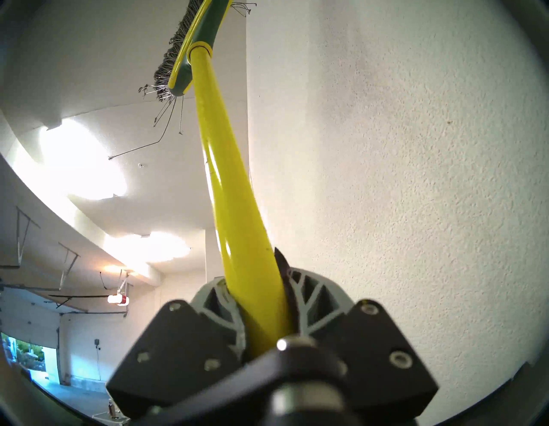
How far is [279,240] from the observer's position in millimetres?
1070

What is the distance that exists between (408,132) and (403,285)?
0.595 ft

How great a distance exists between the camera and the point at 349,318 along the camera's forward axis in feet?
0.227

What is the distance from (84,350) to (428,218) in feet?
22.699

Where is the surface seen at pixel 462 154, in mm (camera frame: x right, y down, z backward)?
(162, -46, -151)

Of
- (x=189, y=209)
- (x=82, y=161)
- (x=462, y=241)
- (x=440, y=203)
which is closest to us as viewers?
(x=462, y=241)

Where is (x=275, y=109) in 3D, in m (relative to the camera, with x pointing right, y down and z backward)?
(0.017, -0.405, -0.833)

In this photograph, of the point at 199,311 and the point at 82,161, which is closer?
the point at 199,311

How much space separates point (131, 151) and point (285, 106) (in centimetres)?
231.2

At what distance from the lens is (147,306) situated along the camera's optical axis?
4.939 metres

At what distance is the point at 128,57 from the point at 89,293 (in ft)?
18.190

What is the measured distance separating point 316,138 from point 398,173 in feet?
0.856

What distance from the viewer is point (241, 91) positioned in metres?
1.925

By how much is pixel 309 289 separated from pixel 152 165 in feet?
9.484

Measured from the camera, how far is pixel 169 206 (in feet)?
10.689

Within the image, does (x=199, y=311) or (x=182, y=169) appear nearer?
(x=199, y=311)

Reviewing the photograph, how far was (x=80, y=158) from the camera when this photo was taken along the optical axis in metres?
2.131

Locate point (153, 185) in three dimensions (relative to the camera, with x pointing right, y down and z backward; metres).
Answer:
(-1.634, -0.332, -2.790)

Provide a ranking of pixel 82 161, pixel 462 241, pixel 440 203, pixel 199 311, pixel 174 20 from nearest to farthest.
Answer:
pixel 199 311
pixel 462 241
pixel 440 203
pixel 174 20
pixel 82 161

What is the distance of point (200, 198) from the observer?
10.534 ft

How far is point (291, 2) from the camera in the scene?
46.9 cm

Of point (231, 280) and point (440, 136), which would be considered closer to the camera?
point (231, 280)

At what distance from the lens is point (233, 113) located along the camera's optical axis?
2106 millimetres
